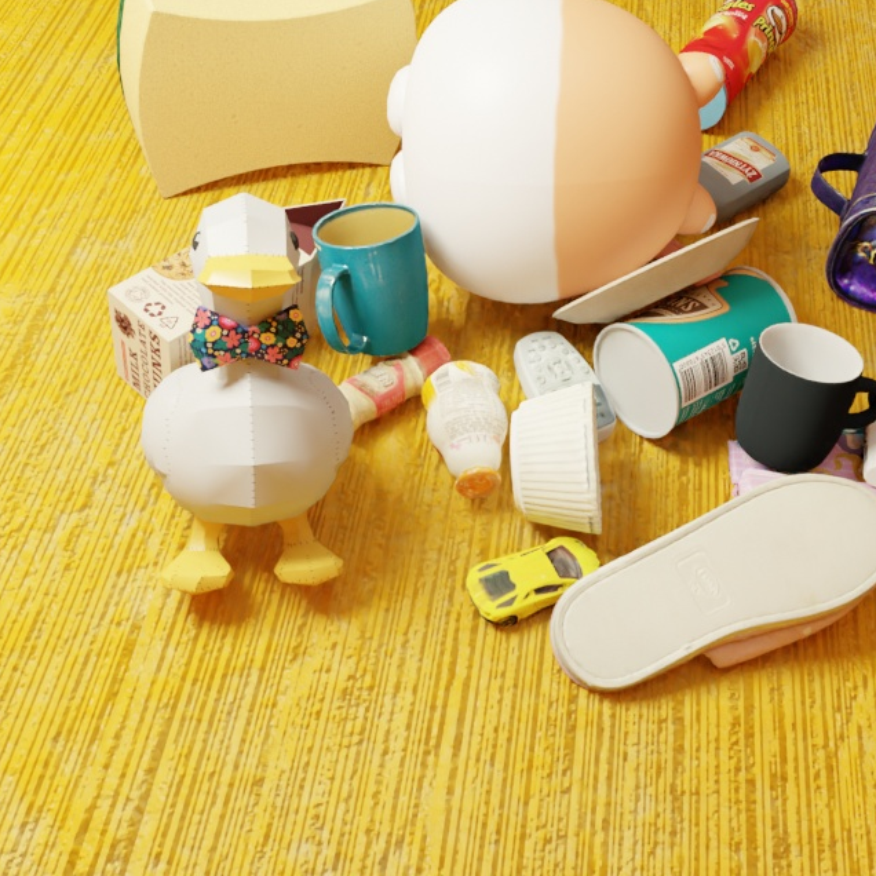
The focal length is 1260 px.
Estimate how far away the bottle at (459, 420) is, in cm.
98.4
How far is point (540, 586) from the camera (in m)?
0.91
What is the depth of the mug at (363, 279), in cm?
98.9
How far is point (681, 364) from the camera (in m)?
1.01
